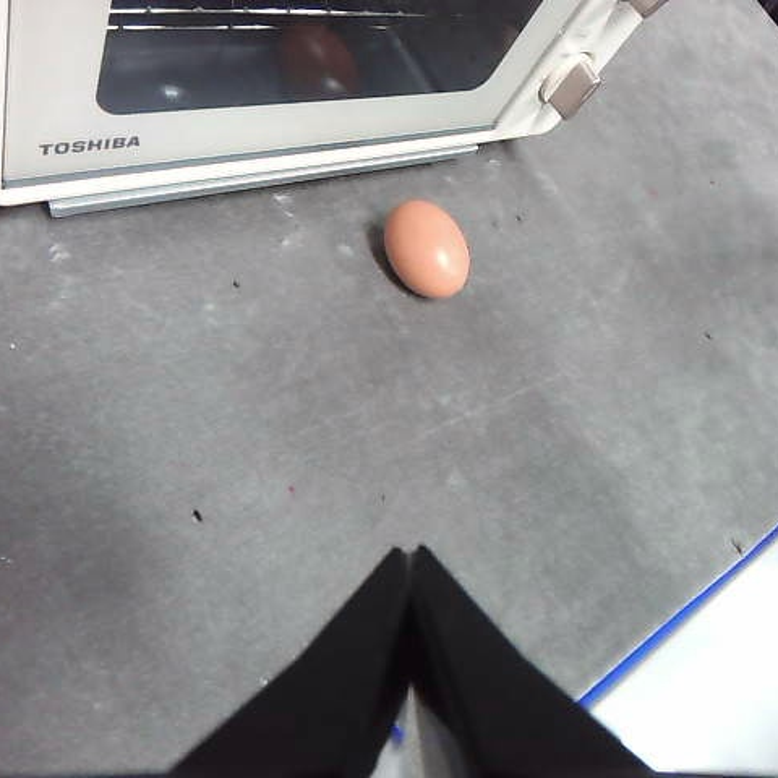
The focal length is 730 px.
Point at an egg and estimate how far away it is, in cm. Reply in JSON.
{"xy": [427, 248], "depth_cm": 40.3}
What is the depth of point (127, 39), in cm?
26.6
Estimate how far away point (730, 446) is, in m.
0.49
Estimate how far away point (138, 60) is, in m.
0.28
